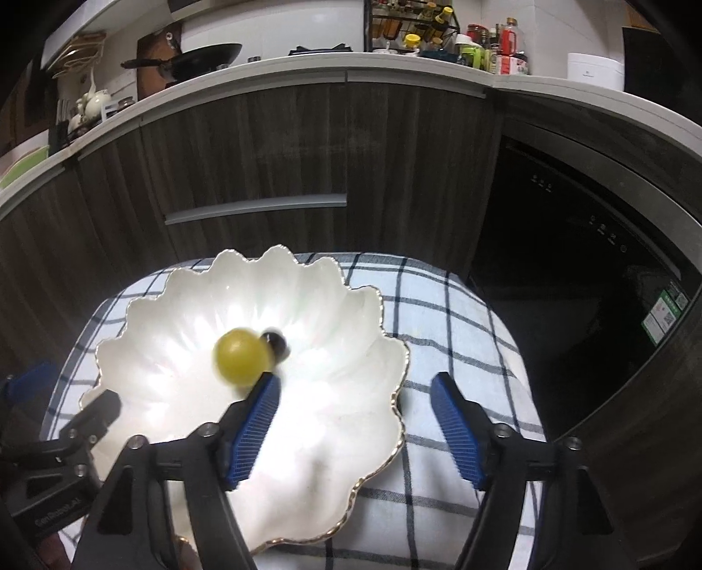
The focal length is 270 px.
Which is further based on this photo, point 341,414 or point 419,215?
point 419,215

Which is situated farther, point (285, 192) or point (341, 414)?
point (285, 192)

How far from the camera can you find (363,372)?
210mm

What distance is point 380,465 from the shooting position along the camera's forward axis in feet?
0.42

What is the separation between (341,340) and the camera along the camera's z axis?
239mm

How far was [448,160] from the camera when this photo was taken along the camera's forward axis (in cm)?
62.4

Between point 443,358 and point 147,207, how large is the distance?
0.92 m

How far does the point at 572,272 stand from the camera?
0.38m

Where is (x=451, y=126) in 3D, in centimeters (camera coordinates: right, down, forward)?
(24.7, -45.1, 55.7)

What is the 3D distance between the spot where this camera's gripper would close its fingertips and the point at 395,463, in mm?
107

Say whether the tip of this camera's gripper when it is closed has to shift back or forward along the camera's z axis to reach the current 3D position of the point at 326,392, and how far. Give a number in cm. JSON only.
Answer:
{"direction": "forward", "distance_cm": 9.4}

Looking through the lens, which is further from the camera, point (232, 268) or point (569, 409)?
point (569, 409)

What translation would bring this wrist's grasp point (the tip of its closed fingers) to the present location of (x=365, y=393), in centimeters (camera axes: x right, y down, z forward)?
(0.7, 3.3, 6.9)

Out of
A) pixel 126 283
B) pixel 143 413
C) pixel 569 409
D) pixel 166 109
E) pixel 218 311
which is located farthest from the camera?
pixel 126 283

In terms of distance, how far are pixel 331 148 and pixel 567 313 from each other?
65.1cm

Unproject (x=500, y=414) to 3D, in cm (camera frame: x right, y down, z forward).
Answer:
(13.0, 10.0, 20.2)

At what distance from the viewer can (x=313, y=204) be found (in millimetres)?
701

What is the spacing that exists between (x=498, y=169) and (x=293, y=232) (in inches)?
23.84

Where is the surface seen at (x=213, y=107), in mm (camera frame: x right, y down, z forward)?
(-356, -493, 481)

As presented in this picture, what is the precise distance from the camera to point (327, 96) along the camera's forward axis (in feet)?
1.66

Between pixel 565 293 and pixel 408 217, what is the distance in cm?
48.3

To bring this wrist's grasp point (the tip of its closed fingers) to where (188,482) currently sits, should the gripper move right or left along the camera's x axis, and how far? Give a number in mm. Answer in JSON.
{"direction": "left", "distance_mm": 43}

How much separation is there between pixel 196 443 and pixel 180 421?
0.602 feet

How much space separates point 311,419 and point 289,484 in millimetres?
59

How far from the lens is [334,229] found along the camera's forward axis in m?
0.76

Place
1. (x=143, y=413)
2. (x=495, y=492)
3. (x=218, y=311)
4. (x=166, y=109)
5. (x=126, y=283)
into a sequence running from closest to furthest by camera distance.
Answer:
(x=495, y=492) → (x=143, y=413) → (x=218, y=311) → (x=166, y=109) → (x=126, y=283)

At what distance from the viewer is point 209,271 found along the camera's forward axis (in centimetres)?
27.0
